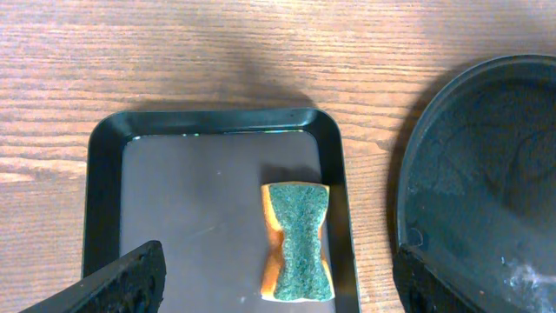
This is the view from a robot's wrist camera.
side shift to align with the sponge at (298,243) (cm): 1.5 right
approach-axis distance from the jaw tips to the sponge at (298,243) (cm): 9.2
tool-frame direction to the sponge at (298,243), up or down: down
